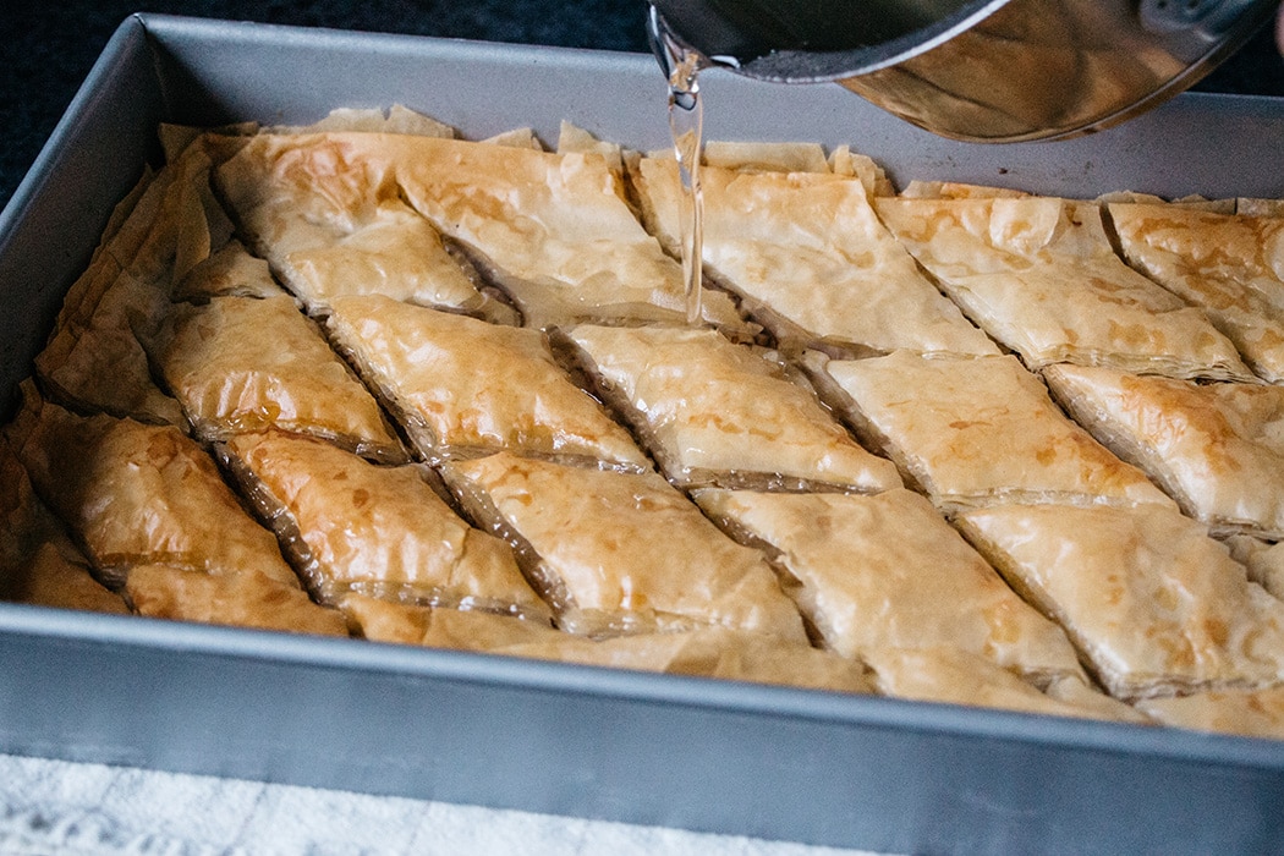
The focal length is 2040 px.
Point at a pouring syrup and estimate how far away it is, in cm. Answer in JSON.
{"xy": [686, 151], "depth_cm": 48.5}
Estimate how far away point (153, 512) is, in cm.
43.4
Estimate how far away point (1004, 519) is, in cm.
44.7
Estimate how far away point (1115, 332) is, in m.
0.488
